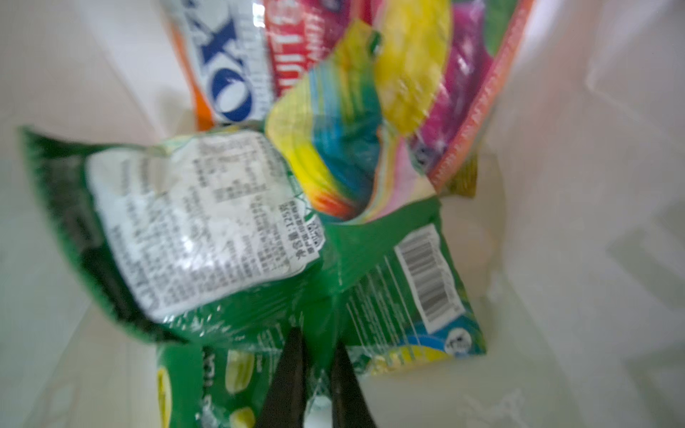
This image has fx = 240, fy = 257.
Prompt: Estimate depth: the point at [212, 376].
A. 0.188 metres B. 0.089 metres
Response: B.

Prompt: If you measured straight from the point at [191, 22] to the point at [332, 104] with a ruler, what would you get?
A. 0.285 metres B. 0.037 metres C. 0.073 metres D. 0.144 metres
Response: C.

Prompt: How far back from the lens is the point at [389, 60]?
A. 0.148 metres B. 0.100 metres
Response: B.

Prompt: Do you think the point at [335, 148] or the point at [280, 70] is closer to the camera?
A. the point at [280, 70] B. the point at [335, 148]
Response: B.

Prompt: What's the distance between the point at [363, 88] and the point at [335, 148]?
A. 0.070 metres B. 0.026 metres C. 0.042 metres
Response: B.

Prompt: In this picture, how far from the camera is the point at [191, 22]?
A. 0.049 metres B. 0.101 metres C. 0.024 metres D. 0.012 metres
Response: B.

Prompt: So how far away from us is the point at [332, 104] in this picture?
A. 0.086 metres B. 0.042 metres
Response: A.

